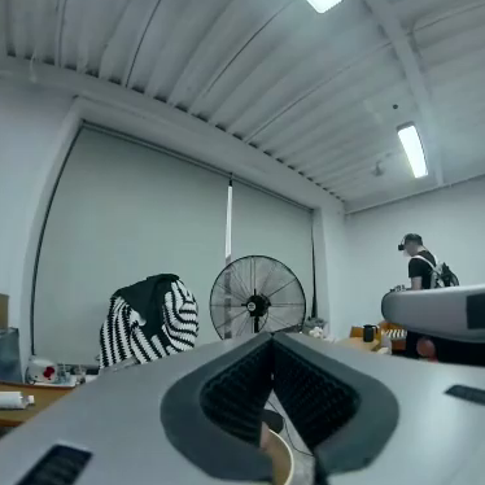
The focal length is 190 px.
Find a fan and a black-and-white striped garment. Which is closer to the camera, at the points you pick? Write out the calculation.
Fan: pixel (254, 296), depth ≈ 144.3 cm
Black-and-white striped garment: pixel (125, 340), depth ≈ 82.8 cm
Comparison: 82.8 < 144.3
Closer: black-and-white striped garment
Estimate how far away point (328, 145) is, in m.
2.24
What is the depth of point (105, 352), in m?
0.79
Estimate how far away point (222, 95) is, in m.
1.58
